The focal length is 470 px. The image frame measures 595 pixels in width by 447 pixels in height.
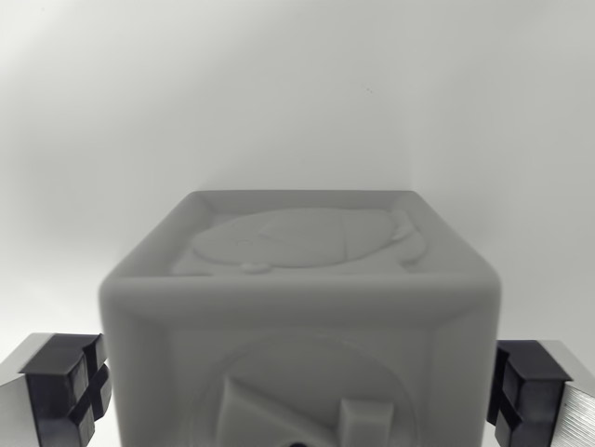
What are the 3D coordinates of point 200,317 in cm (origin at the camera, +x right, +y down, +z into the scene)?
(-1.4, 1.3, 6.5)

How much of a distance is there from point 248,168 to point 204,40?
2.9cm

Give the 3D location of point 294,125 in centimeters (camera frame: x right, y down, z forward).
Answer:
(-0.2, -2.3, 10.8)

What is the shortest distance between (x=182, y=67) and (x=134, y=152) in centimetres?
2.3

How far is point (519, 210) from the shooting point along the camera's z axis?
11.3 centimetres

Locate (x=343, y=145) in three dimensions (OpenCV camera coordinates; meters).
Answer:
(0.009, -0.018, 0.109)

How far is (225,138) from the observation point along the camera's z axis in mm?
109

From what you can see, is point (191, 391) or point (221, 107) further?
point (221, 107)

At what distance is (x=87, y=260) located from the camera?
118mm

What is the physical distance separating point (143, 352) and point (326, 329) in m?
0.03

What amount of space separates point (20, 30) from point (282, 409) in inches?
3.79

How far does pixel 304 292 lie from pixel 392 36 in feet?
0.21

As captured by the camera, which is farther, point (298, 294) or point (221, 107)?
point (221, 107)

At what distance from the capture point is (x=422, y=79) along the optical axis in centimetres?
10.4

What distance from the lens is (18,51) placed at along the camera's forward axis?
10.4 cm

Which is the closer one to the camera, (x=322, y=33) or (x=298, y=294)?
(x=298, y=294)

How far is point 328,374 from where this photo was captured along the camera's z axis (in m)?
0.07

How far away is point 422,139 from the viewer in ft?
0.35

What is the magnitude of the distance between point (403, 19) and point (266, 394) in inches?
3.15

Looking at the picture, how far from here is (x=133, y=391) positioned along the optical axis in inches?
2.69

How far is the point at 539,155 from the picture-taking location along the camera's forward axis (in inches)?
4.29
